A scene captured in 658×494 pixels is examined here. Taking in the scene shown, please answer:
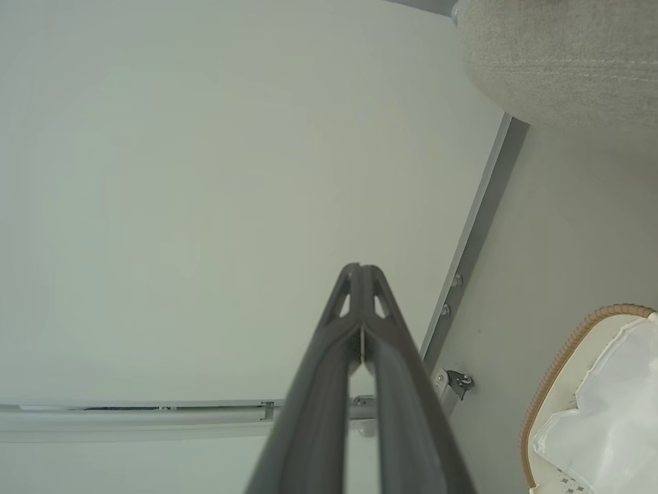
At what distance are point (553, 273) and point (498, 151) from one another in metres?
0.27

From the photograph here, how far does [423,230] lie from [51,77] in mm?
732

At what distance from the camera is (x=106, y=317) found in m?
0.78

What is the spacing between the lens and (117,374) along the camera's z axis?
86.3 centimetres

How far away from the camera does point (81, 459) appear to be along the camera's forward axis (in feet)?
2.39

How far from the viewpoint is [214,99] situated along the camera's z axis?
589mm

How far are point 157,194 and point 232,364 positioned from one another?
18.62 inches

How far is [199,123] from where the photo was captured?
1.985 ft

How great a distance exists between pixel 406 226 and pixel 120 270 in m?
0.61

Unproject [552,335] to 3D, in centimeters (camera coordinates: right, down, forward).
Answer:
(40.4, 16.1, 57.9)

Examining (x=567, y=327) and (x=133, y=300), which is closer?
(x=567, y=327)

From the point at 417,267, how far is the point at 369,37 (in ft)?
1.60

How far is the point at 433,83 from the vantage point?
0.60m

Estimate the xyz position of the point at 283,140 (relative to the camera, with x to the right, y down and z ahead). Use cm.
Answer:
(-8.4, -19.8, 63.3)

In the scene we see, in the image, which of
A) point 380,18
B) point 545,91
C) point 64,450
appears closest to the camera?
point 545,91

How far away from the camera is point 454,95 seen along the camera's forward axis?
61.2cm

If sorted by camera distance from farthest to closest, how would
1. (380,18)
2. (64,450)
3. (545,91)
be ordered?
(64,450), (380,18), (545,91)

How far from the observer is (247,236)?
0.72 m

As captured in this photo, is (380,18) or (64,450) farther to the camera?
(64,450)

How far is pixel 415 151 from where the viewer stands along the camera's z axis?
65.9 centimetres

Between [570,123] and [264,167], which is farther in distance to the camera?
[264,167]

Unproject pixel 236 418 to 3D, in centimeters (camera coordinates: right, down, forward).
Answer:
(-23.7, 44.1, 87.3)

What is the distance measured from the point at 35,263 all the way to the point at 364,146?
70.2 cm
